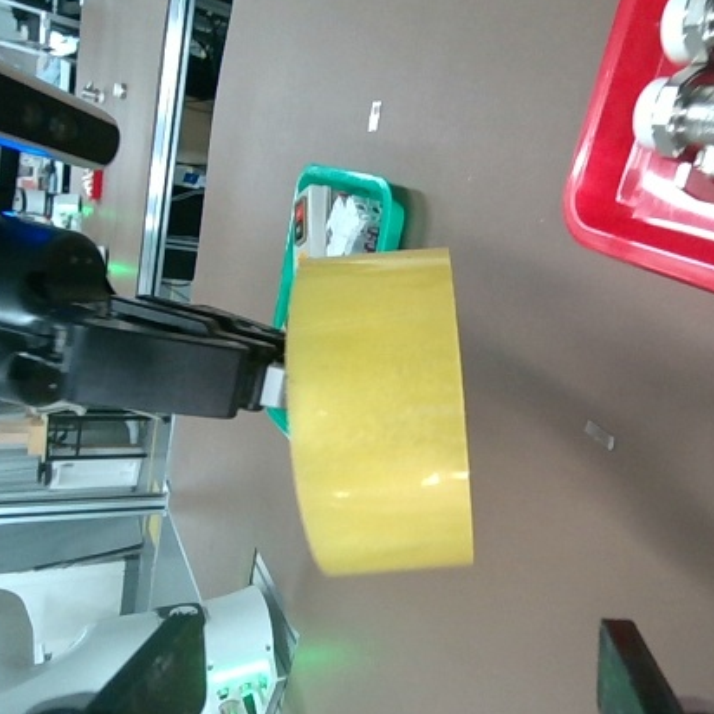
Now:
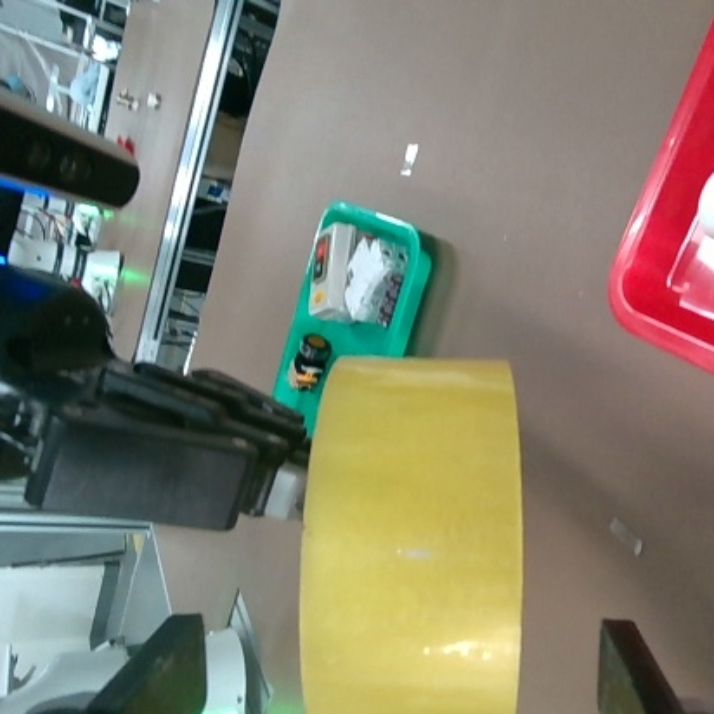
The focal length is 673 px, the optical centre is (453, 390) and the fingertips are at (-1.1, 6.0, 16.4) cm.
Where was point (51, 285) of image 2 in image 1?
[55, 230]
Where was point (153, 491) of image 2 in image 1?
[166, 387]
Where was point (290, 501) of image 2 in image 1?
[280, 391]
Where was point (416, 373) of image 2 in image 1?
[375, 262]
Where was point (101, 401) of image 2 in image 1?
[112, 317]
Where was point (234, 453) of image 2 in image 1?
[229, 349]
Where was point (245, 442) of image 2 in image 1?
[237, 343]
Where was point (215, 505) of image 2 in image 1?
[217, 396]
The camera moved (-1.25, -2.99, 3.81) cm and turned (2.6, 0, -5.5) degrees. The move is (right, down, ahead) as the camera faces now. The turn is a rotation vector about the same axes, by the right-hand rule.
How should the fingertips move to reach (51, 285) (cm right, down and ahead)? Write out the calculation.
In image 1: (55, 230)
Lens distortion: small
Without the rotation = (55, 230) rotated by (-2.6, 0, 5.5) degrees = (75, 225)
Parallax in y = 225 − 285 = -60 px
Pixels from centre = 225 − 390 = -165 px
Depth = (focal length × move down − pixels from centre × move ahead) ÷ parallax = (673 × (-2.99) − (-165) × 3.81) ÷ (-60) = (-2012.27 − (-628.65)) ÷ (-60) = -1383.62 ÷ (-60) = 23.1 cm
Right of the camera ≈ -14.0 cm
Down from the camera ≈ -3.7 cm
Offset = (right, down, depth) − fingertips = (-14.0, -3.7, 23.1) − (-1.1, 6.0, 16.4) = (-12.9, -9.7, 6.7) cm
Between the fingers? no
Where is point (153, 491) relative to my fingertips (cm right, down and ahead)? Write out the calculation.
In image 1: (166, 387)
Lens distortion: small
Without the rotation = (166, 387) rotated by (-2.6, 0, 5.5) degrees = (166, 390)
Parallax in y = 390 − 491 = -101 px
Pixels from centre = 390 − 390 = 0 px
Depth = (focal length × move down − pixels from centre × move ahead) ÷ parallax = (673 × (-2.99) − 0 × 3.81) ÷ (-101) = (-2012.27 − 0) ÷ (-101) = -2012.27 ÷ (-101) = 19.9 cm
Right of the camera = (x − centre x) × depth ÷ focal length = (153 − 453) × 19.9 ÷ 673 = -8.9 cm
Down from the camera = (y − centre y) × depth ÷ focal length = (491 − 390) × 19.9 ÷ 673 = 3.0 cm
Offset = (right, down, depth) − fingertips = (-8.9, 3.0, 19.9) − (-1.1, 6.0, 16.4) = (-7.8, -3.0, 3.5) cm
Between the fingers? no
